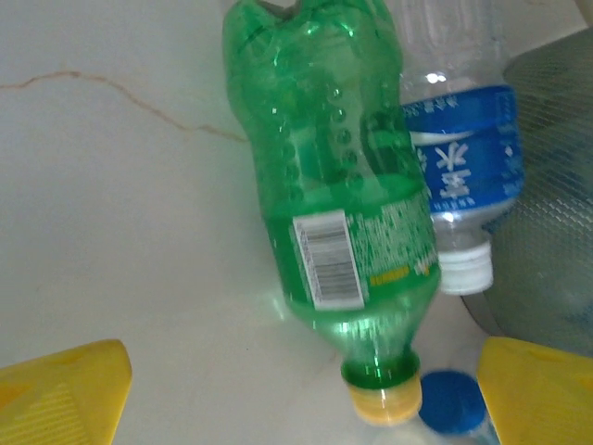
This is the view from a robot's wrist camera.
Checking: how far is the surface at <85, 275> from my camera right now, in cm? Estimated at 11.8 cm.
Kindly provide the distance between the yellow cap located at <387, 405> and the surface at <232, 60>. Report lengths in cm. 13.9 cm
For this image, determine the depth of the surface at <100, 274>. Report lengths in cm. 12.1 cm or so.
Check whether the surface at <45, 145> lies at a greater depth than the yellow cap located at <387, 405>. no
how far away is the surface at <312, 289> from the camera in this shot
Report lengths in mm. Roughly 118 mm.
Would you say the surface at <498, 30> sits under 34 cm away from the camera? yes
